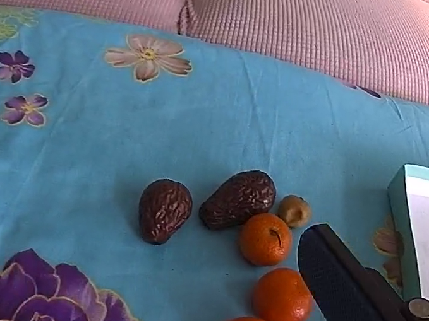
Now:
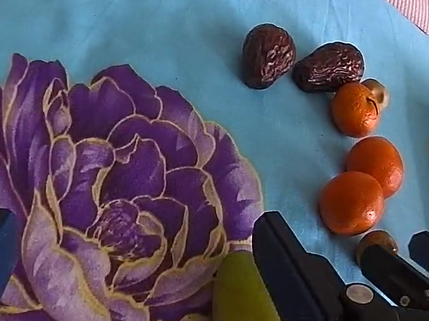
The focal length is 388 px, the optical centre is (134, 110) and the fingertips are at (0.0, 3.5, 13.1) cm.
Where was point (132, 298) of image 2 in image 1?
out of view
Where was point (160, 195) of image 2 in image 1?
out of view
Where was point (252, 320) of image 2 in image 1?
out of view
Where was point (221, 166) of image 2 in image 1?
out of view
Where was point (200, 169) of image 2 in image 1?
out of view
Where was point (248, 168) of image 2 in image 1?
out of view
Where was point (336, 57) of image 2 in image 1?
[238, 192]
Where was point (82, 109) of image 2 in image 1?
out of view
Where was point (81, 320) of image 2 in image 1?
out of view
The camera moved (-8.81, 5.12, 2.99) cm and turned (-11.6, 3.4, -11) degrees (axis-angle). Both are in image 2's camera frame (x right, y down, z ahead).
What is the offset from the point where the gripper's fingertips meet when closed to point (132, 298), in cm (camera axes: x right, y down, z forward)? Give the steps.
In image 1: out of view, so can't triangulate
Depth ~ 14.3 cm
Right of the camera ~ -0.1 cm
Down from the camera ~ 7.6 cm
Offset = (right, down, depth) - fingertips = (-0.1, 7.6, 14.3) - (0.0, 3.5, 13.1) = (-0.1, 4.1, 1.2) cm
Would the fingertips close on that exact spot? no
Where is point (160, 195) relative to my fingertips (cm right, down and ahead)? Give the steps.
In image 1: out of view, so can't triangulate
Depth ~ 17.2 cm
Right of the camera = (x - centre x) * depth / focal length = (160 - 134) * 17.2 / 388 = 1.2 cm
Down from the camera = (y - centre y) * depth / focal length = (195 - 110) * 17.2 / 388 = 3.8 cm
Offset = (right, down, depth) - fingertips = (1.2, 3.8, 17.2) - (0.0, 3.5, 13.1) = (1.2, 0.3, 4.1) cm
Would the fingertips close on that exact spot? no
